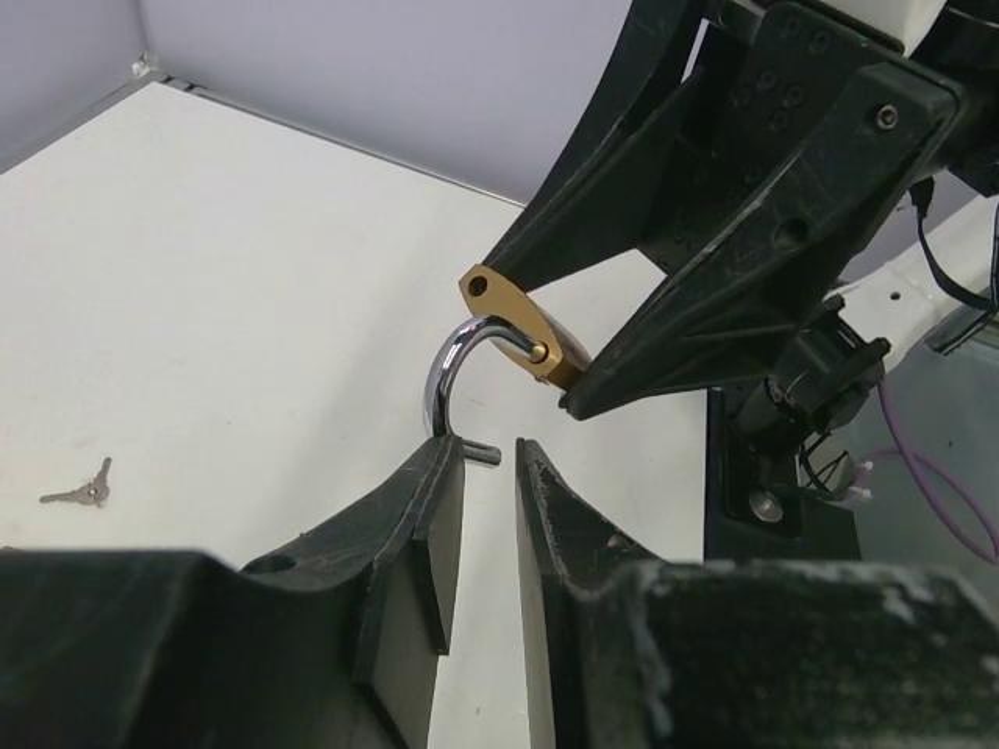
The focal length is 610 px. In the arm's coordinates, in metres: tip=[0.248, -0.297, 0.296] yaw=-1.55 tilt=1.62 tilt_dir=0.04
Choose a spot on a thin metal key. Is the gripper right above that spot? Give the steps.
Thin metal key: at (95, 492)
Where the gripper would land: (389, 721)
Offset right in the image ~ -0.212 m
Offset up in the image ~ 0.119 m
Image right, in the arm's axes = (cos(yaw), sin(yaw)) = (cos(-1.55), sin(-1.55)) = (0.021, -1.000)
Image up, in the arm's axes = (-sin(yaw), cos(yaw)) = (1.000, 0.021)
Move = offset right * image right + offset up * image up = -0.212 * (0.021, -1.000) + 0.119 * (1.000, 0.021) = (0.115, 0.214) m
Target = tip + move = (0.248, -0.297) + (0.115, 0.214) = (0.363, -0.083) m
Length of the move = sqrt(0.115**2 + 0.214**2) = 0.243 m
Lined up (within 0.02 m)? 0.243 >= 0.02, so no
